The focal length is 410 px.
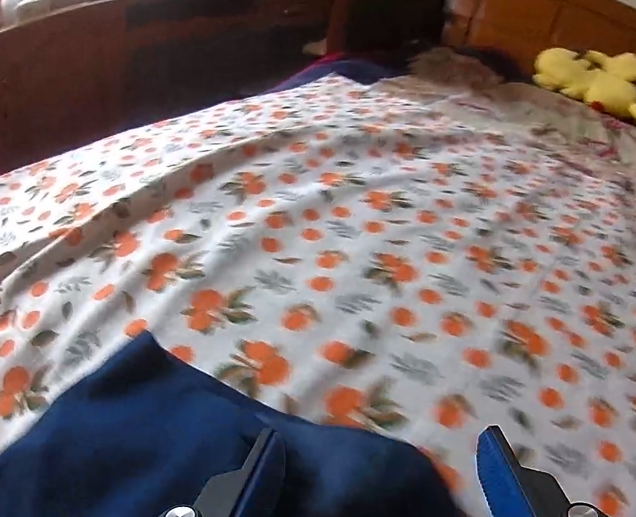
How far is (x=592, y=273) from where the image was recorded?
0.42 metres

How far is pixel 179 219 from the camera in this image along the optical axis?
16.24 inches

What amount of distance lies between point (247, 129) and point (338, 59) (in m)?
0.57

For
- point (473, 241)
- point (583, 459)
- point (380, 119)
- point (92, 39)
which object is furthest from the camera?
point (92, 39)

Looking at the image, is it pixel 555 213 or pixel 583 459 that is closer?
pixel 583 459

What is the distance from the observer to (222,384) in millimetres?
256

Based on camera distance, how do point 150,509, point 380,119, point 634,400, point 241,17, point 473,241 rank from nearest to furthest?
point 150,509 → point 634,400 → point 473,241 → point 380,119 → point 241,17

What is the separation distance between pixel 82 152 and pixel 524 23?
157.5 cm

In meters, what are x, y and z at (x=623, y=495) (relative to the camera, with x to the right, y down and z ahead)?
(0.215, 0.162, 0.196)

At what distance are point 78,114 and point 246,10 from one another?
0.69 m

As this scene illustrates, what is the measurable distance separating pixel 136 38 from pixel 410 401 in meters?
1.23

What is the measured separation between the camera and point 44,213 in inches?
17.19

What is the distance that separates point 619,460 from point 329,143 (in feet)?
1.68

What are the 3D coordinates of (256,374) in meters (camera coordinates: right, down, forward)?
(-0.044, 0.078, 0.275)

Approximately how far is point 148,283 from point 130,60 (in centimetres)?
102.1

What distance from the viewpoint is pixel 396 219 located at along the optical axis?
0.45 meters

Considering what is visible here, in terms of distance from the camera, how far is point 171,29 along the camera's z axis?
1091 mm

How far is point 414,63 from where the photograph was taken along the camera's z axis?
122.8 centimetres

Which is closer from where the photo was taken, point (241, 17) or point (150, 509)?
point (150, 509)

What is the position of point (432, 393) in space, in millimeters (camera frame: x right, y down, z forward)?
(80, 95, 272)

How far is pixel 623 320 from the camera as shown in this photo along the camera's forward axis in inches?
13.85

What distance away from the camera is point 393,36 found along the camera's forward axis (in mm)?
1249

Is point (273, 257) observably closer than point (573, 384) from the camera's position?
No
